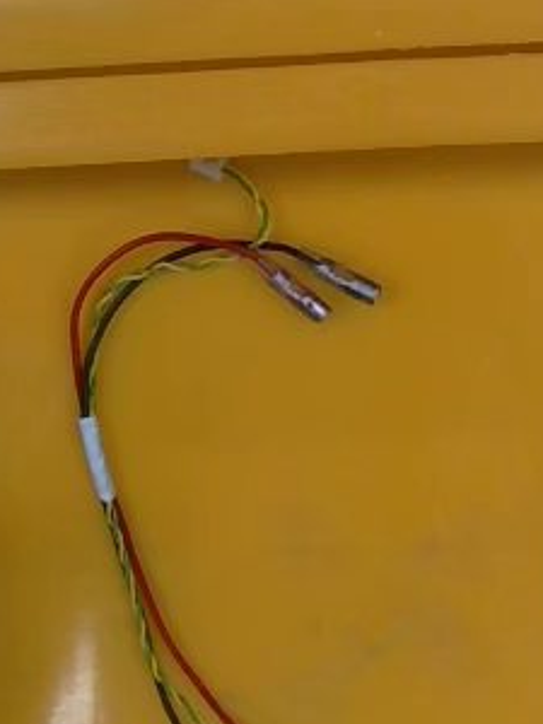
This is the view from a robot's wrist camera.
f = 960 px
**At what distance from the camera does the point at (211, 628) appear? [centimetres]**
Approximately 27.4cm

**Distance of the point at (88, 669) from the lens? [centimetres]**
Approximately 28.2cm

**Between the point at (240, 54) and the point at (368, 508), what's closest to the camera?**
The point at (240, 54)

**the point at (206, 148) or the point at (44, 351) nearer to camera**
The point at (206, 148)

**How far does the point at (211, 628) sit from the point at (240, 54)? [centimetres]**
Approximately 17.0cm

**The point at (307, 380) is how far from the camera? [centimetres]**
Approximately 24.7cm

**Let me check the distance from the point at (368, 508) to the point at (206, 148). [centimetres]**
Approximately 12.4cm

